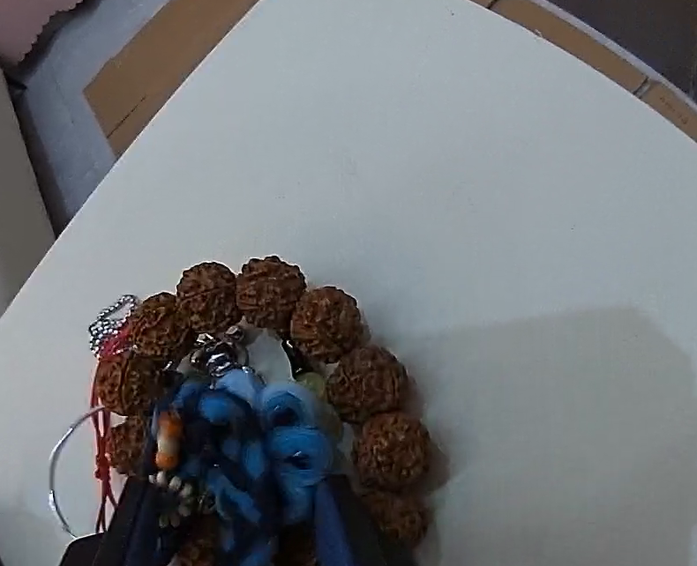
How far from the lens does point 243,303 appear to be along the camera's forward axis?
0.444ft

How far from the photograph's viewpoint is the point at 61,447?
18.1 centimetres

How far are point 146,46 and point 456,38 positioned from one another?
110.8cm

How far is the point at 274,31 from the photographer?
0.643 feet

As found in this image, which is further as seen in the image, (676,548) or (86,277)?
(86,277)

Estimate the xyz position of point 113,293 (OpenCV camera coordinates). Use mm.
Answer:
(-89, 3, 193)

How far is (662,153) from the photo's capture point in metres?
0.120

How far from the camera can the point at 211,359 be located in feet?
0.445

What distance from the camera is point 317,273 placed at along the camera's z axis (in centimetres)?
15.6

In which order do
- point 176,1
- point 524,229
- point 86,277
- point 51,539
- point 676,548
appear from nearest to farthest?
point 676,548 → point 524,229 → point 51,539 → point 86,277 → point 176,1

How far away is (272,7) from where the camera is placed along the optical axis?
0.202 m

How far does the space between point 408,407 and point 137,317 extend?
3.01 inches

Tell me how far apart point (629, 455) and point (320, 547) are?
7.1cm

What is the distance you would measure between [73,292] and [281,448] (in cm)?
14.2

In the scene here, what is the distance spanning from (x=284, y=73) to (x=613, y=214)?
0.399 feet

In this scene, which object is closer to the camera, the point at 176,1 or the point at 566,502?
the point at 566,502

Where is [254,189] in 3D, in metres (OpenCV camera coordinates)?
(-0.030, -0.031, 0.176)

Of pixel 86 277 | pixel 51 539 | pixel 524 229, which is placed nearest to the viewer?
pixel 524 229

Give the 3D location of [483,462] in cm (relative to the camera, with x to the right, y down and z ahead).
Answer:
(3.3, 4.0, 12.0)

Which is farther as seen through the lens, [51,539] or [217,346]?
[51,539]

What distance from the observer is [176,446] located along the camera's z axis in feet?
0.347

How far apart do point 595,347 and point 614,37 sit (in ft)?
2.166

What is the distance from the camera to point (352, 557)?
8.2cm
